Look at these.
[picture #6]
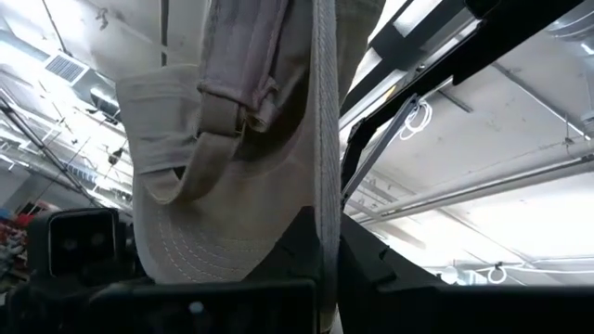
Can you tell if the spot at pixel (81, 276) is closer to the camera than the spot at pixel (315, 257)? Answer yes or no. No
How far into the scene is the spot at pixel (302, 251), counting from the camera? 7.2 cm
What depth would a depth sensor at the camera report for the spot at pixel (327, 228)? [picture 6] 8.3 cm
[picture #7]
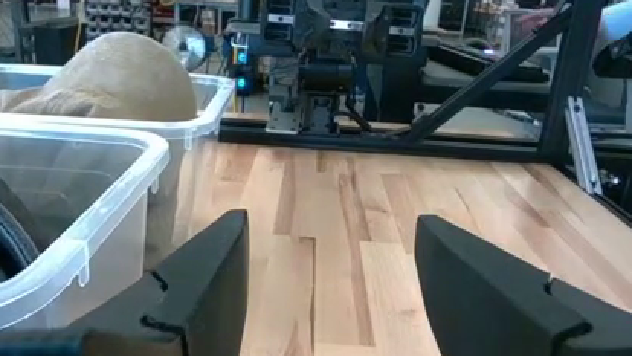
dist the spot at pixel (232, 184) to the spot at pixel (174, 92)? 15.8 cm
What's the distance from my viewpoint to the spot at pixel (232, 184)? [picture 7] 56.9 cm
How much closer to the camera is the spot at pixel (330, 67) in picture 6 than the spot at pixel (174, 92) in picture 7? 34.7 cm
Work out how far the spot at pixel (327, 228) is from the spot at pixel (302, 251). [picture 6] 1.4 cm
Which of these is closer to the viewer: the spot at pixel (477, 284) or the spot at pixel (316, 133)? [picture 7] The spot at pixel (477, 284)
